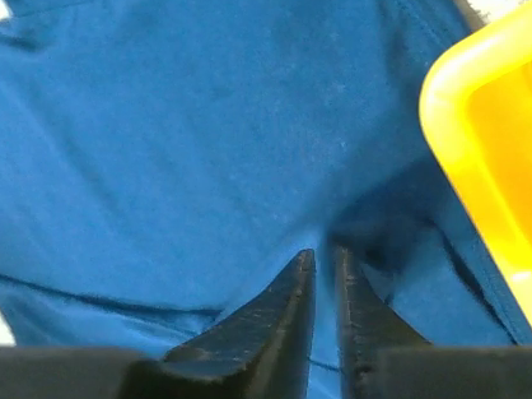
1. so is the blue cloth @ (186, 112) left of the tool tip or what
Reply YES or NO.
YES
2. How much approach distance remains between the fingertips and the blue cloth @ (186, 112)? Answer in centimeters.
12.4 cm or so.
